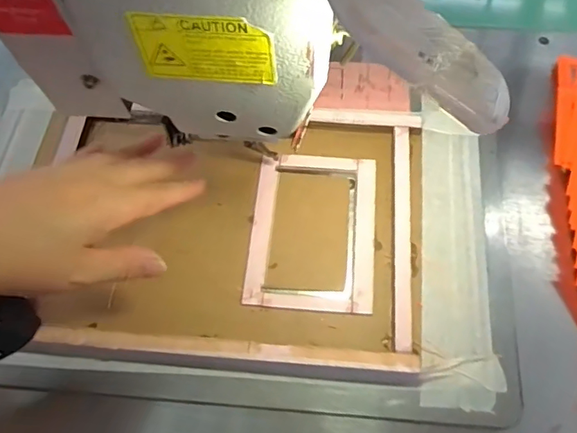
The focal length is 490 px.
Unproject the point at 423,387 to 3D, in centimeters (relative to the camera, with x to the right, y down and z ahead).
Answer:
(9.0, 11.4, 33.1)

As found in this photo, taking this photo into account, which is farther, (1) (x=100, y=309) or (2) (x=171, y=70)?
(1) (x=100, y=309)

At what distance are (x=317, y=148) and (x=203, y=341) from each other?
0.574 ft

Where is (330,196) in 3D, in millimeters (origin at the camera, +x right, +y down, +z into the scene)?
(34, -16, 390)

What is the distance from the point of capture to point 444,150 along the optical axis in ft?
1.297

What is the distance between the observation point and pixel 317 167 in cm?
39.8

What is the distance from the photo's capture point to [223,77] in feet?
0.762

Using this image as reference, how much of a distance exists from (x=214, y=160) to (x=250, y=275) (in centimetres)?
9.4

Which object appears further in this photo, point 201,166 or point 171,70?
point 201,166

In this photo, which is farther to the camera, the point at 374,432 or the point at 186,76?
the point at 374,432

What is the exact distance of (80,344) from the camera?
1.112ft

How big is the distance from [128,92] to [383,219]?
0.204 m

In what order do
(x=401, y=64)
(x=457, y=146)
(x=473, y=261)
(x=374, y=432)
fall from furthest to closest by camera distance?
(x=457, y=146) → (x=473, y=261) → (x=374, y=432) → (x=401, y=64)

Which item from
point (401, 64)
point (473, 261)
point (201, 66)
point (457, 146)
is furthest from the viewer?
point (457, 146)

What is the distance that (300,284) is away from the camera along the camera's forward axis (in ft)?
1.195

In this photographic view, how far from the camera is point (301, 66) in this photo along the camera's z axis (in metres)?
0.218

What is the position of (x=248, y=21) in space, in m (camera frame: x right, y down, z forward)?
(-0.016, -0.080, 0.199)

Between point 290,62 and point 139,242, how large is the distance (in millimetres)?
198

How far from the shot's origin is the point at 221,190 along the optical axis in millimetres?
388

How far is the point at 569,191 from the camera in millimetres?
374

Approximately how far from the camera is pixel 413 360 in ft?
1.059

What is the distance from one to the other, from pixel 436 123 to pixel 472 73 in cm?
21.7

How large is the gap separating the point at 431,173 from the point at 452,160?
21 mm
